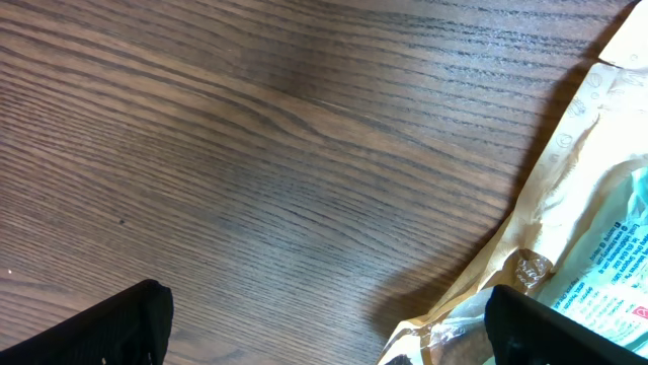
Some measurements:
How big is the gap between the gripper tips and the beige packet, in mm?
122 mm
